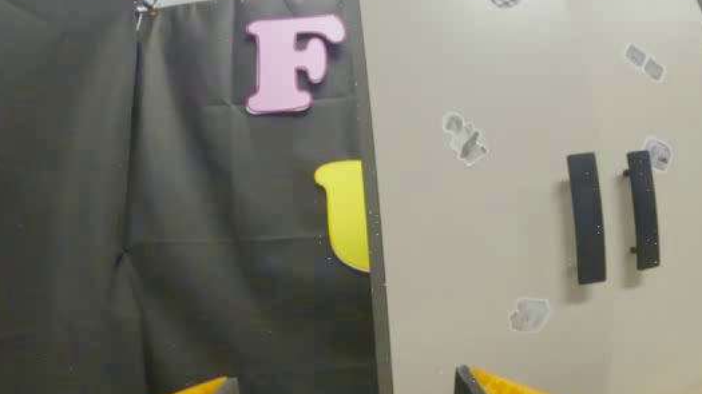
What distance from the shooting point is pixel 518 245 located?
0.45m

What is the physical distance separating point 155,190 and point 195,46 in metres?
0.54

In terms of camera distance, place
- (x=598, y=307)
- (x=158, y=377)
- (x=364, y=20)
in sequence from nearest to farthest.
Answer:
(x=598, y=307) < (x=364, y=20) < (x=158, y=377)

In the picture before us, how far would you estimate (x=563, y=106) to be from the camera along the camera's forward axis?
0.45m

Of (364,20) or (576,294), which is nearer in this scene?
(576,294)

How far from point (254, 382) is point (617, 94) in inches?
45.14

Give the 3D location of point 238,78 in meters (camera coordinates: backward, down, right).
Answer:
(-1.220, -0.409, -0.342)

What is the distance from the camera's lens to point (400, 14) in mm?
505

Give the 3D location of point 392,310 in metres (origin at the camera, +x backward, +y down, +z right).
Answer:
(-0.476, 0.150, 0.048)

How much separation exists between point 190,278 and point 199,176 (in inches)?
12.89

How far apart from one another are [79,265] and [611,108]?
1.13 metres

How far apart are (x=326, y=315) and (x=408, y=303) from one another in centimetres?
71.1

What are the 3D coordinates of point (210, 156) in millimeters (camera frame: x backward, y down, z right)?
(-1172, -127, -403)

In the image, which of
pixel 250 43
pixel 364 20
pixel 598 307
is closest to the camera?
pixel 598 307

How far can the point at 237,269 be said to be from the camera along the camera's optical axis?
1128 mm

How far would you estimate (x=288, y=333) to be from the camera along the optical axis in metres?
1.11

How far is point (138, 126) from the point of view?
1.16 m

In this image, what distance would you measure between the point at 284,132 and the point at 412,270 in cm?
83.7

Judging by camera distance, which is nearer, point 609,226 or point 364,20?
point 609,226

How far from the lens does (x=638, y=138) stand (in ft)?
1.42

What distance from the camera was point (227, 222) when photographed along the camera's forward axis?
114.7 cm

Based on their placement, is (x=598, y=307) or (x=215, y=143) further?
(x=215, y=143)

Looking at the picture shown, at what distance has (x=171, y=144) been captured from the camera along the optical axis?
3.807 ft
